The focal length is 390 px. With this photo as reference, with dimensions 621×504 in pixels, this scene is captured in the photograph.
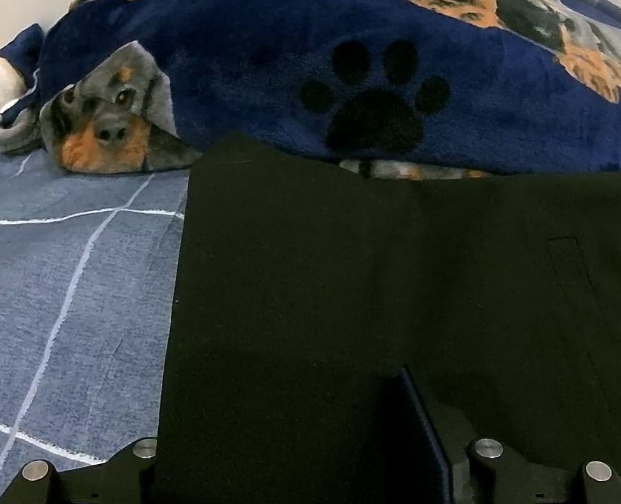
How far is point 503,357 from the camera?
132mm

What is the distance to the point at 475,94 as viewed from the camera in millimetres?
191

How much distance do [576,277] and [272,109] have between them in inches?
7.06

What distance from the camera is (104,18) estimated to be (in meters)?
0.252

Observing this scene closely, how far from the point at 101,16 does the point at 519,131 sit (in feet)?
1.086

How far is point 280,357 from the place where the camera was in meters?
0.118

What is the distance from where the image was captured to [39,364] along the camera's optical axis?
127mm

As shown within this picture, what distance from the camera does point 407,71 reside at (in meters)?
0.190

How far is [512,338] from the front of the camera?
5.41 inches

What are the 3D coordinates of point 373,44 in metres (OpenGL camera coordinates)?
(0.033, 0.112, -0.187)

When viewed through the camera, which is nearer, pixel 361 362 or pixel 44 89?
pixel 361 362

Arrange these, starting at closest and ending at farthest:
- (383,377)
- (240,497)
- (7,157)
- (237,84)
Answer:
(240,497) → (383,377) → (237,84) → (7,157)

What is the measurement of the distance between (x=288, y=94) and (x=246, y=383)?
154mm

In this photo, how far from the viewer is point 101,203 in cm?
20.2

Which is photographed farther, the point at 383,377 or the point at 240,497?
the point at 383,377

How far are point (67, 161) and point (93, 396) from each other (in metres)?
0.167

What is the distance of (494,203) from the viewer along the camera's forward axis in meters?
0.180

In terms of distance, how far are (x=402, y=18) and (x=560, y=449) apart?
219 millimetres

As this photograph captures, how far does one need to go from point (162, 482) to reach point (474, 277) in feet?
0.453

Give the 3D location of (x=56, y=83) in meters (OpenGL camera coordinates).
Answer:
(-0.202, 0.138, -0.242)

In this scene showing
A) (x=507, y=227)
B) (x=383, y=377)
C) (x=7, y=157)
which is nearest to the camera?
(x=383, y=377)

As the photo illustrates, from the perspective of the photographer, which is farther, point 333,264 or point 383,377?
point 333,264

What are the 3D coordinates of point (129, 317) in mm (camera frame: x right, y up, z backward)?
(-76, -27, -150)
